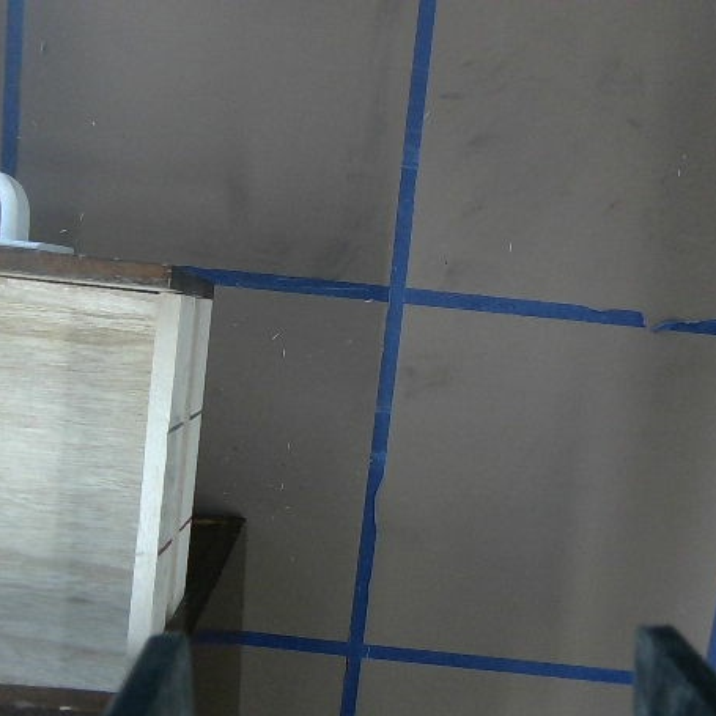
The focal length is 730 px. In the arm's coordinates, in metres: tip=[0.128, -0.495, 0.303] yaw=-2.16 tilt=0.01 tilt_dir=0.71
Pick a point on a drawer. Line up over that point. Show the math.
Drawer: at (3, 455)
Spot straight below the gripper: (382, 422)
Error right in the image ≈ -0.182 m
Error up in the image ≈ 0.007 m, ignoring height (the point only appears below the landing spot because of the viewpoint)
Image right, in the arm's axes = (cos(yaw), sin(yaw)) = (cos(-2.16), sin(-2.16)) = (-0.556, -0.831)
Image up, in the arm's axes = (-sin(yaw), cos(yaw)) = (0.831, -0.556)
Move = error right × image right + error up × image up = -0.182 × (-0.556, -0.831) + 0.007 × (0.831, -0.556) = (0.107, 0.147) m
New position = tip + move = (0.128, -0.495) + (0.107, 0.147) = (0.235, -0.348) m
Length of the move = √(0.107² + 0.147²) = 0.182 m
Lined up already (within 0.02 m)? 0.182 ≥ 0.02, so no
